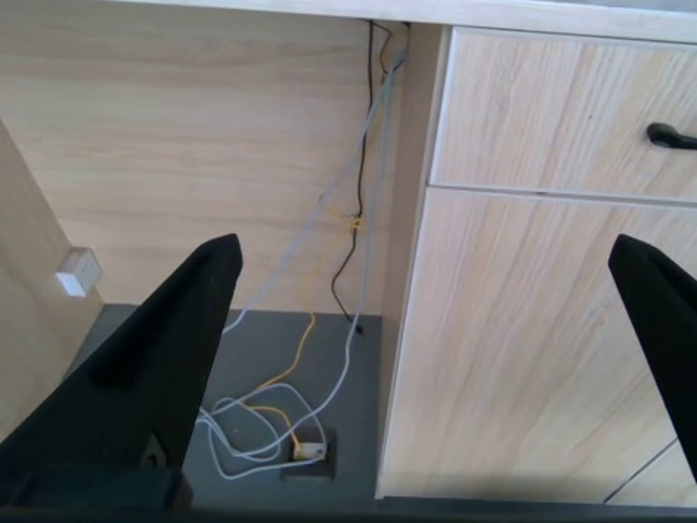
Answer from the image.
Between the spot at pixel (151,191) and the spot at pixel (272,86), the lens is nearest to the spot at pixel (272,86).
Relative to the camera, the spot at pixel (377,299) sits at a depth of 131cm.
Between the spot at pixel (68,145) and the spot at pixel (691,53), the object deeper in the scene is the spot at pixel (68,145).
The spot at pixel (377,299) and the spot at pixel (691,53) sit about 104cm from each other.
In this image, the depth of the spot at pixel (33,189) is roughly 114cm.
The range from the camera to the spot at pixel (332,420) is 119cm.
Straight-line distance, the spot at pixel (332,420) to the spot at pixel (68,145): 81cm.
